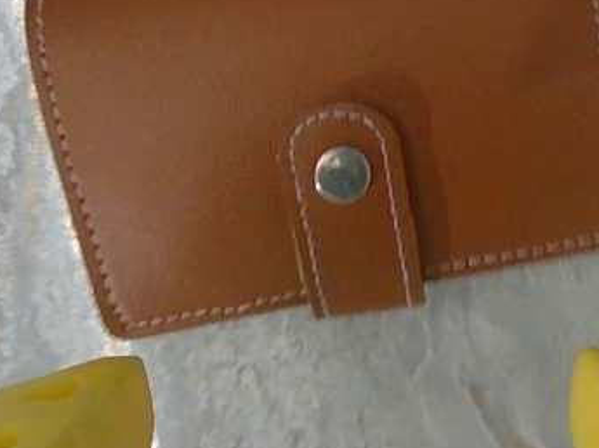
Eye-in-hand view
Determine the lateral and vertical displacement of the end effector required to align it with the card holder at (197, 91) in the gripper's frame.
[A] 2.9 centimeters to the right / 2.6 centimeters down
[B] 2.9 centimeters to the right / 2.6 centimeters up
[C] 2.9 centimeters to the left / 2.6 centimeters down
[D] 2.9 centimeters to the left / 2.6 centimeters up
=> [D] 2.9 centimeters to the left / 2.6 centimeters up
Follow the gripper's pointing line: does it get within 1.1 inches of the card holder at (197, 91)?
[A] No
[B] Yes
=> [A] No
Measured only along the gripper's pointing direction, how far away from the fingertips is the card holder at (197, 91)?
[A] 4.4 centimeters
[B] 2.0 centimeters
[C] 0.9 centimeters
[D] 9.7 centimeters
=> [A] 4.4 centimeters
